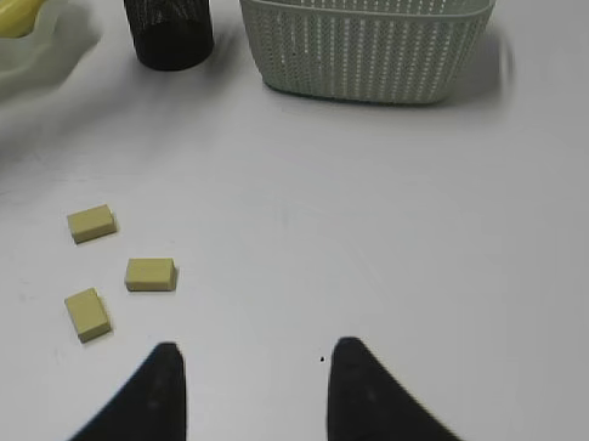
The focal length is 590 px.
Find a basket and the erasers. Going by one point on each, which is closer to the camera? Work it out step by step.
Basket: pixel (367, 44), depth: about 45.4 cm
Erasers: pixel (151, 273), depth: about 40.0 cm
Depths: 40.0 < 45.4
Closer to the camera: erasers
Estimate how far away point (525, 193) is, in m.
0.435
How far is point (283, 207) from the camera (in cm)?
44.3
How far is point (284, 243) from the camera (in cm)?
42.2
